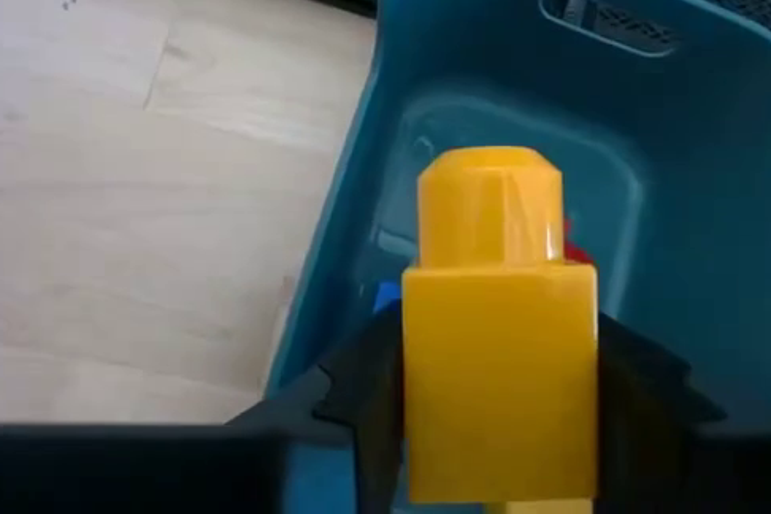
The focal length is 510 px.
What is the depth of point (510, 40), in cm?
18.2
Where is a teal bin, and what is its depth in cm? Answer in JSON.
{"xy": [719, 149], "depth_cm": 18.8}
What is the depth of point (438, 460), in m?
0.084
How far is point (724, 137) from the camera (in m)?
0.184
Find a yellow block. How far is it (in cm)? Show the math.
Pixel: (495, 324)
Endpoints: (402, 329), (597, 329)
Apparent span = 597 - 402 = 195 px
Physical span ≈ 3.2 cm
Depth = focal length · physical span / apparent span = 510 · 3.2 / 195 = 8.4 cm
